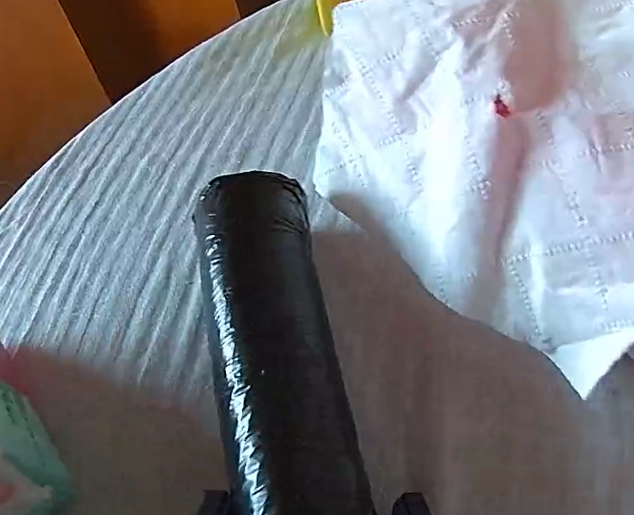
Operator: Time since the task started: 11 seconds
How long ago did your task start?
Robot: My task started 11 seconds ago.
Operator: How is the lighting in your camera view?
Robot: Uneven, with bright areas and shadows
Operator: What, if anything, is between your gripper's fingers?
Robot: A black, shiny cylindrical object
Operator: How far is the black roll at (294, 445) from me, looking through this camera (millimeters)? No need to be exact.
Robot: 102
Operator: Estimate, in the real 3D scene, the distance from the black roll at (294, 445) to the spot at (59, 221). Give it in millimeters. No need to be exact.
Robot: 165
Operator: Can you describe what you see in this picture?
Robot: A shiny black cylindrical object is on a pale striped cloth, with a white paper towel bearing a small red mark beside it.
